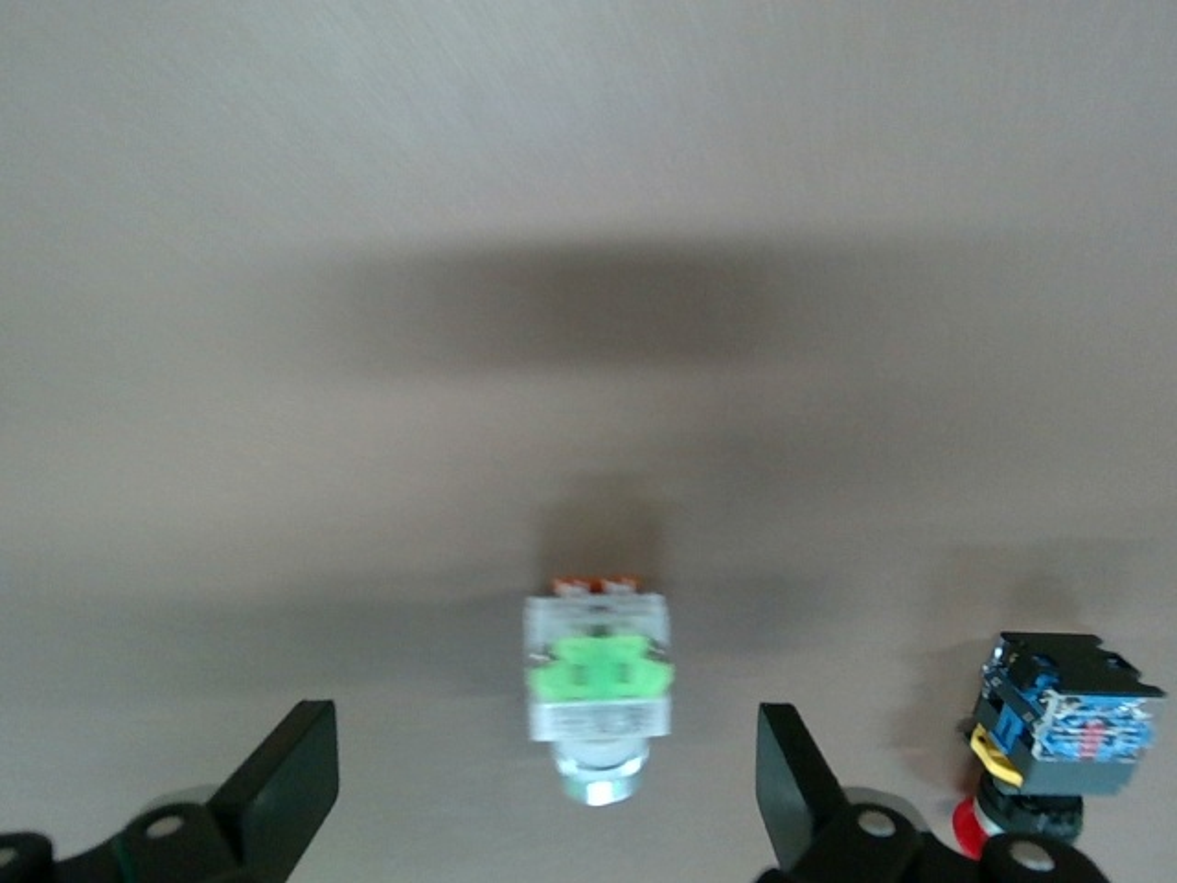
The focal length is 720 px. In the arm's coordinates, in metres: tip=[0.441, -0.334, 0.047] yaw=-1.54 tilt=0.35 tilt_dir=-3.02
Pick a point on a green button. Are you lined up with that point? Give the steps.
Green button: at (598, 685)
Where the gripper would land: (552, 575)
Error right in the image ~ 0.013 m
Error up in the image ~ -0.016 m
Image right, in the arm's axes = (cos(yaw), sin(yaw)) = (cos(-1.54), sin(-1.54)) = (0.031, -1.000)
Image up, in the arm's axes = (-sin(yaw), cos(yaw)) = (1.000, 0.031)
Move = error right * image right + error up * image up = 0.013 * (0.031, -1.000) + (-0.016) * (1.000, 0.031) = (-0.016, -0.013) m
Target = tip + move = (0.441, -0.334) + (-0.016, -0.013) = (0.425, -0.347) m
Length of the move = sqrt((-0.016)**2 + (-0.013)**2) = 0.021 m
Lined up (within 0.02 m)? 0.021 >= 0.02, so no
